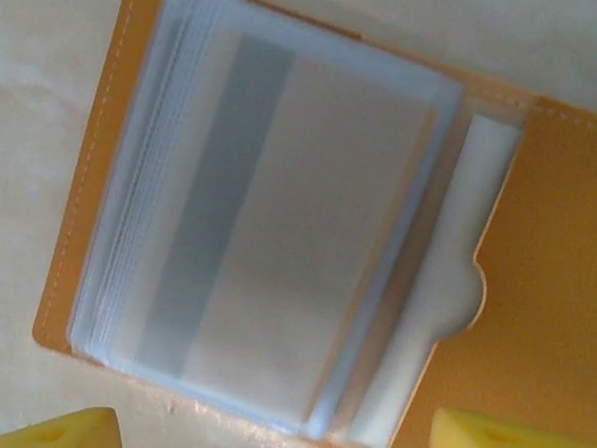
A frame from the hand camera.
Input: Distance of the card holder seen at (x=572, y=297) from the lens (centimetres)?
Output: 12.5
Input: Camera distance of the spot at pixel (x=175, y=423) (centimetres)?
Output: 14.6
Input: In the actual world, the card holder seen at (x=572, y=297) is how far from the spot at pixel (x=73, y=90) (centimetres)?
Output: 13.7
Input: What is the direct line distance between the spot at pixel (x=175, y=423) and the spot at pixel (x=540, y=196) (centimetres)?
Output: 11.4
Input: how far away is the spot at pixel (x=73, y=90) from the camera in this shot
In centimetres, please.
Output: 13.8
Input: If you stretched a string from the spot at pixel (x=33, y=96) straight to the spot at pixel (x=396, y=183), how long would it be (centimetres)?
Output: 10.0
